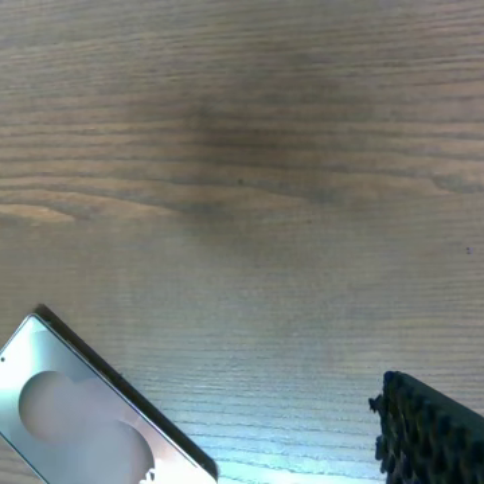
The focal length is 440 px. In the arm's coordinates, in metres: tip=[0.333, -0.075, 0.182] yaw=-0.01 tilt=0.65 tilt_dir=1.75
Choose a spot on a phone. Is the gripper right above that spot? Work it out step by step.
Phone: pixel (89, 417)
Going straight down, the gripper lands at: (227, 348)
Error right in the image: about -0.090 m
Error up in the image: about -0.045 m
Image right, in the arm's axes = (cos(yaw), sin(yaw)) = (cos(-0.01), sin(-0.01)) = (1.000, -0.010)
Image up, in the arm's axes = (-sin(yaw), cos(yaw)) = (0.010, 1.000)
Move = error right * image right + error up * image up = -0.090 * (1.000, -0.010) + (-0.045) * (0.010, 1.000) = (-0.090, -0.044) m
Goal = tip + move = (0.333, -0.075) + (-0.090, -0.044) = (0.243, -0.119) m
Length of the move = sqrt((-0.090)^2 + (-0.044)^2) = 0.100 m
Lined up (within 0.02 m)? 0.100 >= 0.02, so no
